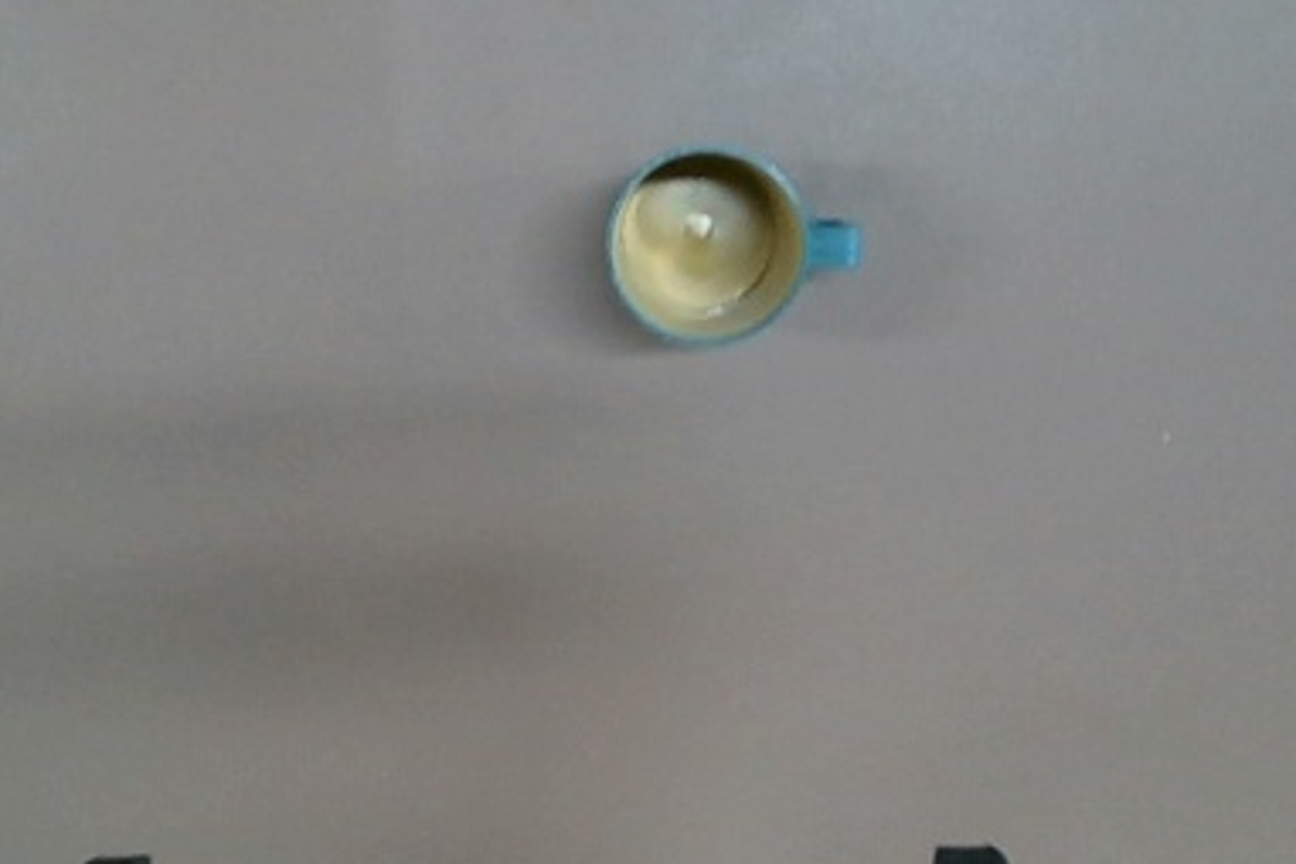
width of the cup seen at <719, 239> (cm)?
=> Around 9.4 cm across.
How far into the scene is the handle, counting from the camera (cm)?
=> Close to 61.1 cm.
